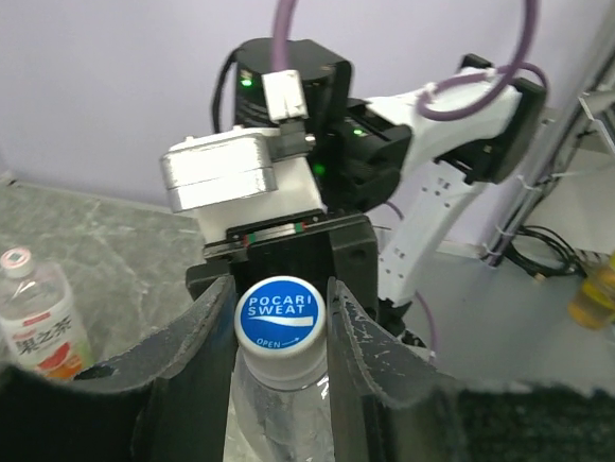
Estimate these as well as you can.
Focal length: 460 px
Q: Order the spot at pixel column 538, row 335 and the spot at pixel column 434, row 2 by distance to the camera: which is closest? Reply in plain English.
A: Of the spot at pixel column 538, row 335 and the spot at pixel column 434, row 2, the lower depth value goes to the spot at pixel column 434, row 2.
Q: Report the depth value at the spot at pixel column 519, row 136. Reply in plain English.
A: The camera sees the spot at pixel column 519, row 136 at a depth of 47.2 cm.
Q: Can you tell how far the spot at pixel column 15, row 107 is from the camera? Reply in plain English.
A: The spot at pixel column 15, row 107 appears at a camera distance of 83.6 cm.
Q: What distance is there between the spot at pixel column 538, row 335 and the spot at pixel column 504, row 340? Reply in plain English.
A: As the crow flies, the spot at pixel column 538, row 335 to the spot at pixel column 504, row 340 is 7.1 cm.
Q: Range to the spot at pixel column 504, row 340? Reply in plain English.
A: The spot at pixel column 504, row 340 appears at a camera distance of 78.3 cm.
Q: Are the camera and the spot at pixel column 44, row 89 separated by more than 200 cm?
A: no
